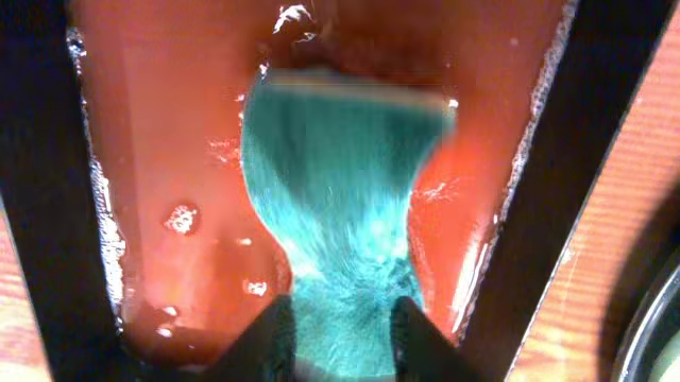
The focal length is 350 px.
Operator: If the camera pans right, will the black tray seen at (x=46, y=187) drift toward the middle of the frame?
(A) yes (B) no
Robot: B
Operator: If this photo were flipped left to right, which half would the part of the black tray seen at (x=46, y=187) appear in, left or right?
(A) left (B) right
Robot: B
